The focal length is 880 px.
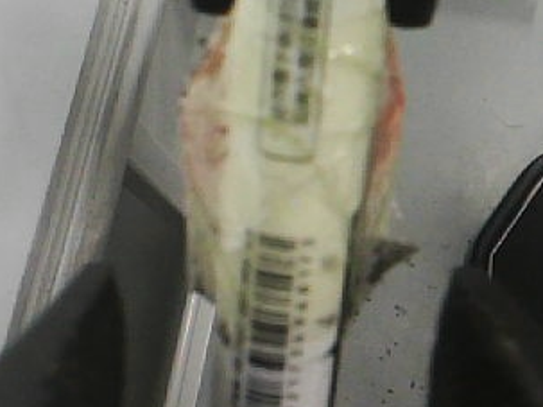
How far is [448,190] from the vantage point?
43.63 inches

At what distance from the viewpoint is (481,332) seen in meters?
0.102

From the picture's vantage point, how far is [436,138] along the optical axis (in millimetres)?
1129

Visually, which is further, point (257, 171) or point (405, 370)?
point (405, 370)

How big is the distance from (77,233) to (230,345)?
0.478 ft

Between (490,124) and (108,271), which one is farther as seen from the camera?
(490,124)

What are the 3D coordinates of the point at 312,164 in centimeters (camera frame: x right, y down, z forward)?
(0.4, -0.4, 9.1)

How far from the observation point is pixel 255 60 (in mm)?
88

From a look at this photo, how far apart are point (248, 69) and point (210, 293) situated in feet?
0.097

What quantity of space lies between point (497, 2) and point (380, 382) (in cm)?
51.9

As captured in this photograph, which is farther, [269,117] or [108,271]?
[108,271]

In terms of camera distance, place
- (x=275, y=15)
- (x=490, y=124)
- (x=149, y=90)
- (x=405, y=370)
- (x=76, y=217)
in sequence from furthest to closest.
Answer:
(x=490, y=124), (x=405, y=370), (x=149, y=90), (x=76, y=217), (x=275, y=15)

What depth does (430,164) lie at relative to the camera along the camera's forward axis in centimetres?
112.1

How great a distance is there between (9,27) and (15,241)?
0.181ft

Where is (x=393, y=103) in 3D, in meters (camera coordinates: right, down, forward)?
(0.013, -0.011, 0.097)

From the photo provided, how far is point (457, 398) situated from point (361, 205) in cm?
3.2

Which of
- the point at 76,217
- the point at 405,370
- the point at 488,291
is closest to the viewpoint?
the point at 488,291

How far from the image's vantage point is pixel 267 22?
0.281 feet

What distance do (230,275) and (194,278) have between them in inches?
0.44

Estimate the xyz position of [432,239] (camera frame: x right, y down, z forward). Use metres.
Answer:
(0.196, 0.043, 1.091)

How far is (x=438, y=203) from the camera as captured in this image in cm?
110.4

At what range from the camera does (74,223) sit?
0.788 ft

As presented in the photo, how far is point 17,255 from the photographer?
0.233 metres
